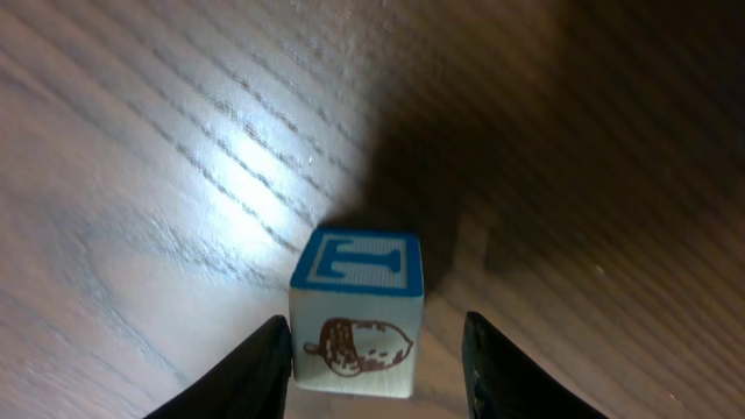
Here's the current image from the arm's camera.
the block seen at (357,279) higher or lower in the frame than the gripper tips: higher
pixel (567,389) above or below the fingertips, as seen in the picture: below
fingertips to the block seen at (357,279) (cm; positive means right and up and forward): [0, 2, 0]
